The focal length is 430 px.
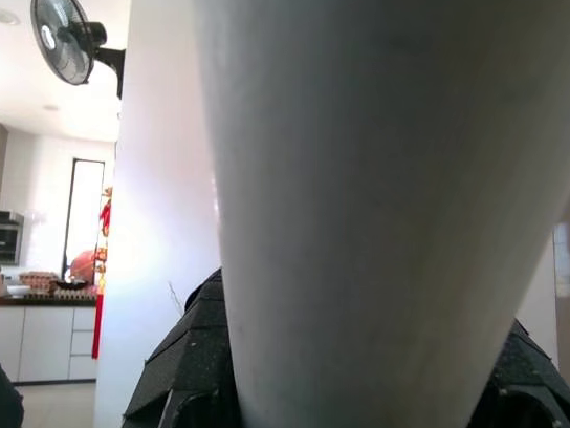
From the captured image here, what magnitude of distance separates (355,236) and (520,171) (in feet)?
0.065

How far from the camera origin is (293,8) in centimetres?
4.2

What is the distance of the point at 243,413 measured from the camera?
0.200ft

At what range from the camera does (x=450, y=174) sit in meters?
0.046

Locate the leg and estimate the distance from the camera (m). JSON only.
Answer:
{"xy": [397, 183], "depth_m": 0.047}

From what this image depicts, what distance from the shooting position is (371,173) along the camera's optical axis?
0.047m

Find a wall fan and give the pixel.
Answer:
(62,36)

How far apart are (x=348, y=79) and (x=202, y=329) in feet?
0.150

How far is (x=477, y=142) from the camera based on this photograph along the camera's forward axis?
45 mm

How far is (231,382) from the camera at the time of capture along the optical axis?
61 millimetres

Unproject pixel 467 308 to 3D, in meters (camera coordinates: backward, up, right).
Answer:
(-0.054, -0.012, 0.024)

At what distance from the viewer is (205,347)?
0.065 meters

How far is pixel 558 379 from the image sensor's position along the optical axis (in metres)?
0.062

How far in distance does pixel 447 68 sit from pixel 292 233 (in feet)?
0.081

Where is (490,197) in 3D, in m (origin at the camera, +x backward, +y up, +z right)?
(-0.048, 0.002, 0.024)

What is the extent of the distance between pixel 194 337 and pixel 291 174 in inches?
1.33

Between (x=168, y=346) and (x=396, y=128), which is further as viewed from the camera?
(x=168, y=346)

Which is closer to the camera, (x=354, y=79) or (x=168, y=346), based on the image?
(x=354, y=79)
